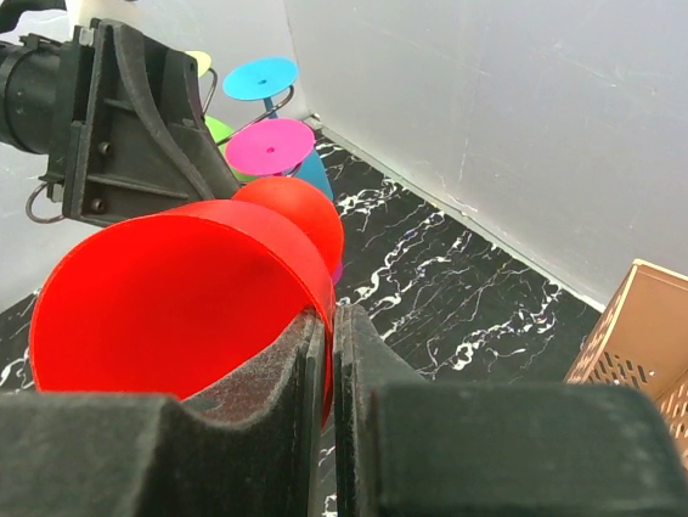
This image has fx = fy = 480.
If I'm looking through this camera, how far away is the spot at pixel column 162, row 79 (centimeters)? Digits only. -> 29.2
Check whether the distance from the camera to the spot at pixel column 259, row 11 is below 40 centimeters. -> Nope.
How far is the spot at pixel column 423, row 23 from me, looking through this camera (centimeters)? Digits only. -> 64.1
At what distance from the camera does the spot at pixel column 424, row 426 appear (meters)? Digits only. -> 0.035
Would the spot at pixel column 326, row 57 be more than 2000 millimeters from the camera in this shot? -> Nope.
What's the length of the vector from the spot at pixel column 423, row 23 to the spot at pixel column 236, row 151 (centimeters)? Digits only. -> 38.4
